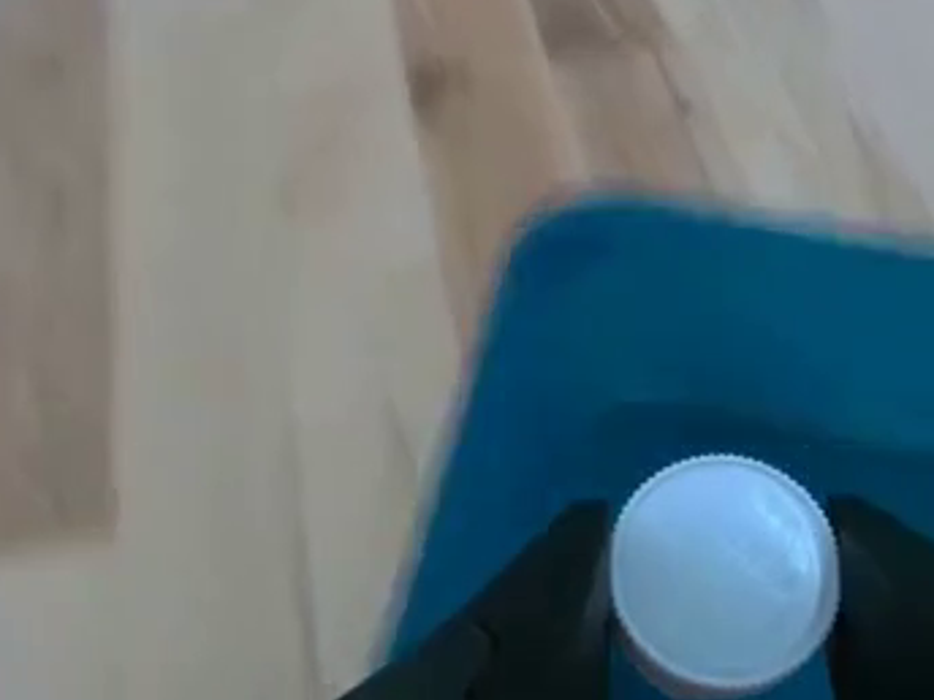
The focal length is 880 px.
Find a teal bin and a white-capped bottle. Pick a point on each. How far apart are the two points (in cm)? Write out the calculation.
Teal bin: at (620, 345), depth ~ 20.4 cm
White-capped bottle: at (726, 576), depth ~ 9.6 cm
Gap in the image plane ~ 3.0 cm
Depth gap = 20.4 - 9.6 = 10.8 cm
Total distance = sqrt(gap in the image plane**2 + depth gap**2) = sqrt(3.0**2 + 10.8**2) = 11.2 cm
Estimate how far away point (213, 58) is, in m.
0.278
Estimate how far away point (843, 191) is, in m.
0.249
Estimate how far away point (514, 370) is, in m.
0.175
